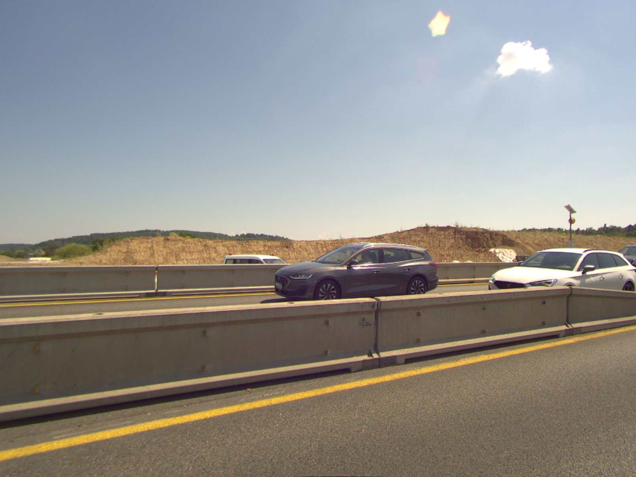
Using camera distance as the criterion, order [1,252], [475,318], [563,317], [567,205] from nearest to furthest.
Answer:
[475,318] < [563,317] < [567,205] < [1,252]

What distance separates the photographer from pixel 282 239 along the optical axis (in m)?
61.3

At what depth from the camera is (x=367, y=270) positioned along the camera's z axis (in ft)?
31.6

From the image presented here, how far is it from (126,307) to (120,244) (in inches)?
1847

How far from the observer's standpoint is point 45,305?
28.3 ft

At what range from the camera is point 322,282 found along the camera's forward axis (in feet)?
30.4

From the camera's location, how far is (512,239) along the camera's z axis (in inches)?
2446

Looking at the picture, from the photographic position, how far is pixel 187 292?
426 inches

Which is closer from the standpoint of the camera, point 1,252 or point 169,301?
point 169,301

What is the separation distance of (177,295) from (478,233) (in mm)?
60703

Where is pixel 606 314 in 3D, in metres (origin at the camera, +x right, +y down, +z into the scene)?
(5.50, 1.39, 7.15)

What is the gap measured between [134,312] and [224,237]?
169 ft

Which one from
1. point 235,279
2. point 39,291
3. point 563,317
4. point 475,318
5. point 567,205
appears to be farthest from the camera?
point 567,205

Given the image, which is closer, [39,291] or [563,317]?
[563,317]

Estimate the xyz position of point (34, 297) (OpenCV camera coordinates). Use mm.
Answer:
(-6646, 1348, 9583)

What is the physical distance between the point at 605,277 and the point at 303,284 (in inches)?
291

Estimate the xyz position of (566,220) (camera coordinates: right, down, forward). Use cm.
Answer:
(1360, -95, 2068)

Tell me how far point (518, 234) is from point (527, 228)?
5710 mm

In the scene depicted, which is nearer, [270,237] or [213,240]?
[213,240]

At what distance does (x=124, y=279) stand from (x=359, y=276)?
6067mm

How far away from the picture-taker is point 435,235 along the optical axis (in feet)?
212

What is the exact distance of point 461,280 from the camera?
15253 mm

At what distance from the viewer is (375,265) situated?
9.90m
